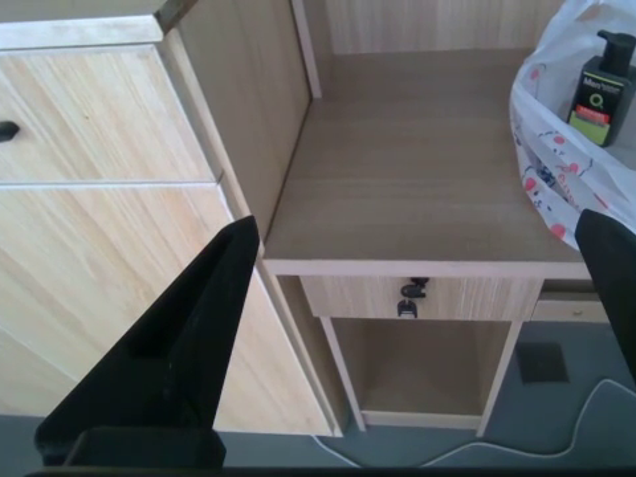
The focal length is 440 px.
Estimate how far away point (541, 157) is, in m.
0.457
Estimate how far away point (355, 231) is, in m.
0.482
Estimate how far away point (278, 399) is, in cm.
76.5
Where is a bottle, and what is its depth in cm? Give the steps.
Position in the image: (608, 81)
Endpoints: (581, 75), (632, 97)
Size in pixels = √((632 − 581)² + (97 − 75)²) = 56 px
Real size ≈ 6.0 cm
Depth = focal length × real size ÷ size in pixels = 440 × 6.0 ÷ 56 = 47.1 cm
